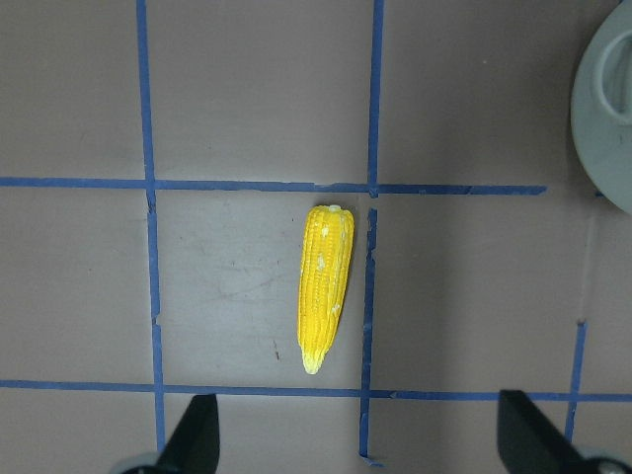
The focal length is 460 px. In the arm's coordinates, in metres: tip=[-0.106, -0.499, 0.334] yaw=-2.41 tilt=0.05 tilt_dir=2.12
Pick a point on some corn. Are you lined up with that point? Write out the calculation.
Corn: pixel (326, 286)
Where the gripper would land: (336, 250)
Error right in the picture ≈ -0.010 m
Error up in the picture ≈ -0.037 m
Picture right, in the arm's axes = (cos(yaw), sin(yaw)) = (cos(-2.41), sin(-2.41)) = (-0.744, -0.668)
Picture up, in the arm's axes = (-sin(yaw), cos(yaw)) = (0.668, -0.744)
Move = error right * picture right + error up * picture up = -0.010 * (-0.744, -0.668) + (-0.037) * (0.668, -0.744) = (-0.017, 0.034) m
Target = tip + move = (-0.106, -0.499) + (-0.017, 0.034) = (-0.123, -0.465) m
Distance to move = sqrt((-0.017)^2 + 0.034^2) = 0.038 m
Lined up (within 0.02 m)? 0.038 >= 0.02, so no
